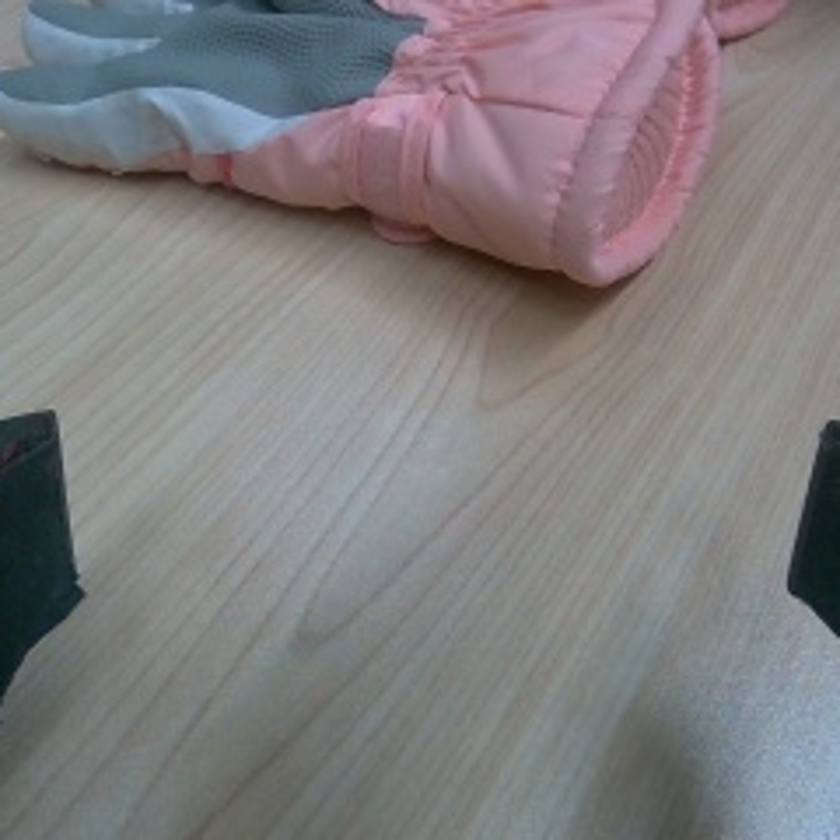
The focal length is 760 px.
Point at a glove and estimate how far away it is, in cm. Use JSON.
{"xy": [502, 120], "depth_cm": 15.4}
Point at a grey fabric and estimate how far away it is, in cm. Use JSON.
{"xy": [292, 57], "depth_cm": 18.5}
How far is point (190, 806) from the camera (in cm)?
10.6
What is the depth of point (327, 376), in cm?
15.9
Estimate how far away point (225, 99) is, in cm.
18.4
